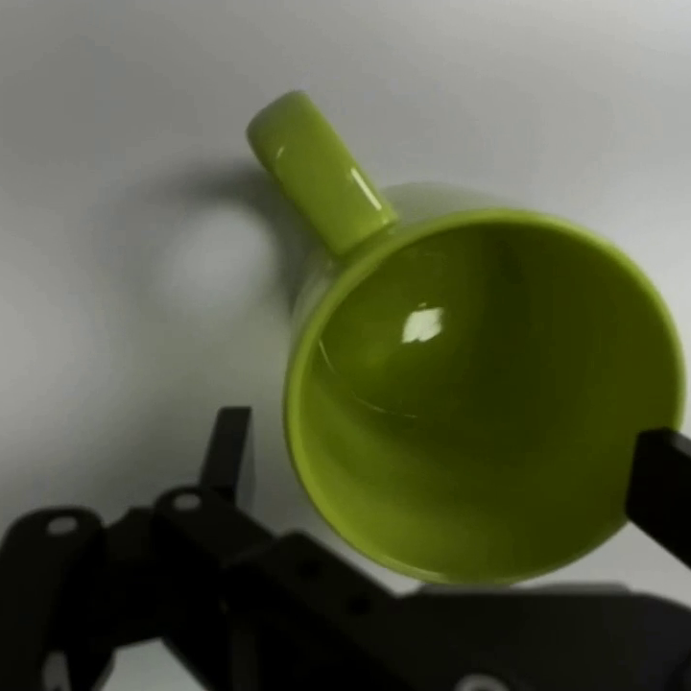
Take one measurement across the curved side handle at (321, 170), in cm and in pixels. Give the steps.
True size ≈ 1.7 cm
Edges: (287, 196), (349, 150)
Size in pixels = sqrt((349 - 287)^2 + (196 - 150)^2) = 77 px
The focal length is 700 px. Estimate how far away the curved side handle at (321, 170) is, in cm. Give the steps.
Depth = focal length * true size / size in pixels = 700 * 1.7 / 77 = 15.5 cm
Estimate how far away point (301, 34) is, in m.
0.212
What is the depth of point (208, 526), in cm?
10.9
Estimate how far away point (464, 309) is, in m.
0.227
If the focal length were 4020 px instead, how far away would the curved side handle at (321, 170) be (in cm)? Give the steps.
Depth = focal length * true size / size in pixels = 4020 * 1.7 / 77 = 88.8 cm
